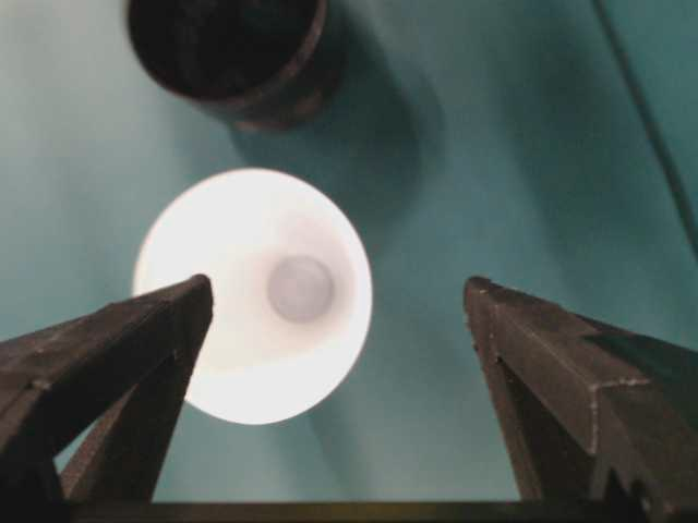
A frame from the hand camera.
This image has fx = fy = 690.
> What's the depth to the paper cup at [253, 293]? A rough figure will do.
About 28 centimeters
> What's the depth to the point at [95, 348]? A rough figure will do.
About 8 centimeters
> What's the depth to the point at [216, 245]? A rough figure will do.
About 25 centimeters
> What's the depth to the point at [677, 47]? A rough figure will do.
About 27 centimeters
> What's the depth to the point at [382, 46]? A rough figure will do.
About 28 centimeters
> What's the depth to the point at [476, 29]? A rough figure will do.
About 28 centimeters
